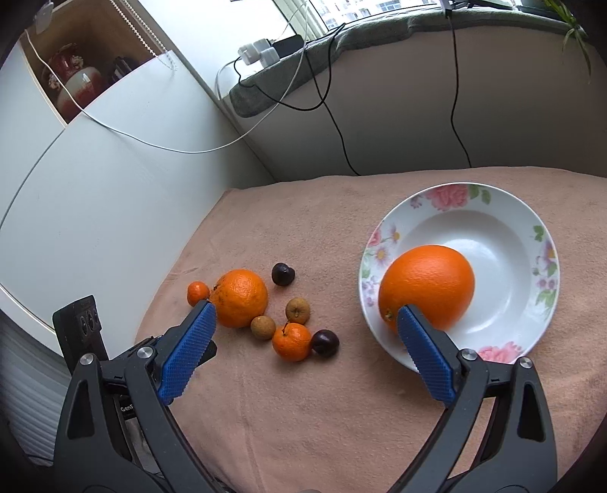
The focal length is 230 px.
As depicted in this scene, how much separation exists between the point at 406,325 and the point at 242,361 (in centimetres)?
20.2

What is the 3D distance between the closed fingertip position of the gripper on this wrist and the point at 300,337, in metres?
0.083

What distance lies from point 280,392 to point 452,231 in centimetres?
22.7

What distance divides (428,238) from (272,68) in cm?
41.2

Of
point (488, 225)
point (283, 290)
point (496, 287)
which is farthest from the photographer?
point (283, 290)

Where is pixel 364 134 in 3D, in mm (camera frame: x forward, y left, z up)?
(405, -113, 202)

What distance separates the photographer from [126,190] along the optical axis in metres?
0.346

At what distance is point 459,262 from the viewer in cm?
12.6

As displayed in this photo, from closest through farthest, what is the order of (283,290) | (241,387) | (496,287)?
1. (496,287)
2. (241,387)
3. (283,290)

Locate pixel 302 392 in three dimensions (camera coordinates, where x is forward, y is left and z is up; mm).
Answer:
(178, 2, -138)

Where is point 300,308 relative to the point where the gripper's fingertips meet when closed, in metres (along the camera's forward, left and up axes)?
(0.093, 0.006, -0.031)

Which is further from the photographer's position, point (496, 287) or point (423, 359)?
point (496, 287)

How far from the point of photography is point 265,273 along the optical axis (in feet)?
1.002

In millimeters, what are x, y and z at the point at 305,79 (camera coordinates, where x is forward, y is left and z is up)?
(357, -1, 294)

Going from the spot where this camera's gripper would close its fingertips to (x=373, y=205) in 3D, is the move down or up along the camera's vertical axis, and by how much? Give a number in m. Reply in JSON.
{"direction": "up", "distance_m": 0.079}

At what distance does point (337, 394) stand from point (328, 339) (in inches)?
1.98

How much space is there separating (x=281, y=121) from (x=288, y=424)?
525 mm

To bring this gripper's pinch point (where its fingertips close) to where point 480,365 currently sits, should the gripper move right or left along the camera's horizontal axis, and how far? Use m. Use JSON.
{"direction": "right", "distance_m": 0.062}

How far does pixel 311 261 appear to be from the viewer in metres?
0.277

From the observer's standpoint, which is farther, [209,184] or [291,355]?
[209,184]

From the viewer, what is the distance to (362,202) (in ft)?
0.962

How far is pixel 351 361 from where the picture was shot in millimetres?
180

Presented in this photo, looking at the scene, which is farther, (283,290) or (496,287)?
(283,290)

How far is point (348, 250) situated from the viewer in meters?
0.257

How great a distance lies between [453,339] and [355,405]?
0.093 metres

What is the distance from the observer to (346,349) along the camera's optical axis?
0.627ft

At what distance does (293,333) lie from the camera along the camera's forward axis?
0.646 feet
